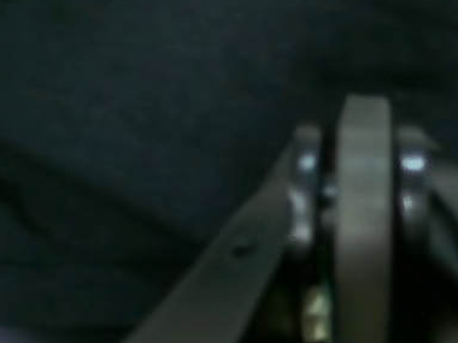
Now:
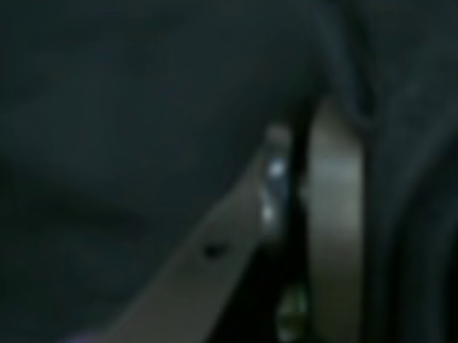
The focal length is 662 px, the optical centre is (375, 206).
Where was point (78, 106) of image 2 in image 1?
out of view
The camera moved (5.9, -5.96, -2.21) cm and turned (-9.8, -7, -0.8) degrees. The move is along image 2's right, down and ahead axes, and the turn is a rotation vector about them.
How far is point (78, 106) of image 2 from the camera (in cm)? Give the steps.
Same point in image 1: out of view, so can't triangulate
Estimated depth ~ 18.2 cm
